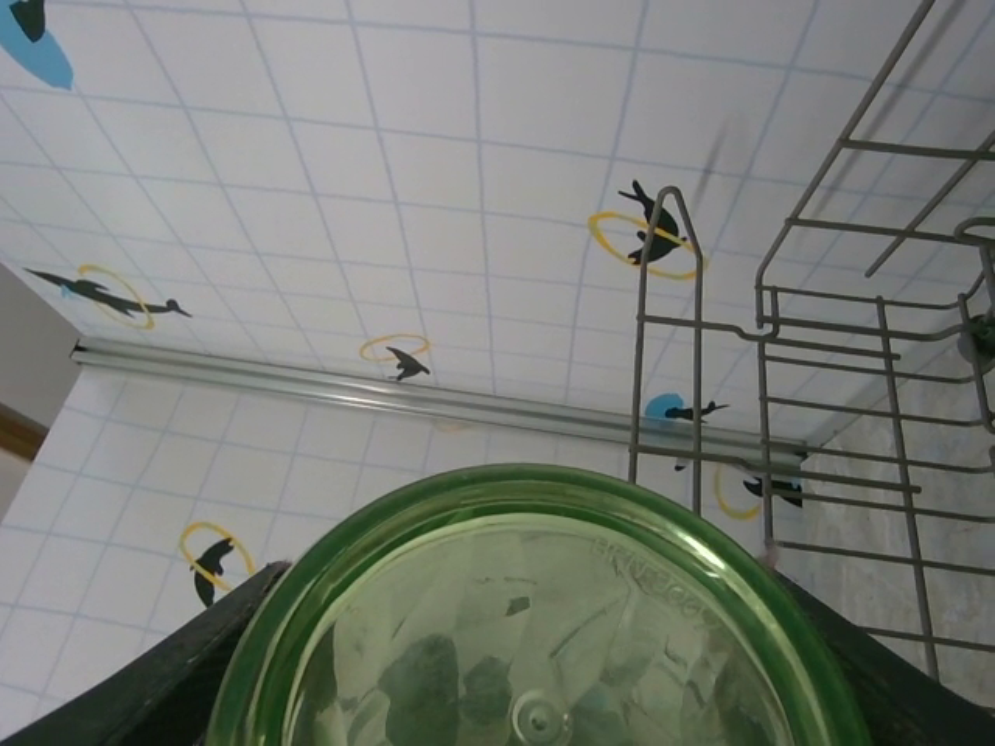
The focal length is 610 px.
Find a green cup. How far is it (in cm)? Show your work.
Position in the image: (530, 653)
Opposite edges: (260, 607), (796, 607)
Size in pixels = 796 - 260 = 536 px
True size ~ 6.1 cm
Depth = focal length * true size / size in pixels = 610 * 6.1 / 536 = 6.9 cm
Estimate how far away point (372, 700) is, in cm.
7.3
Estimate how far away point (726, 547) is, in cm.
7.0
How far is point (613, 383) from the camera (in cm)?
69.8
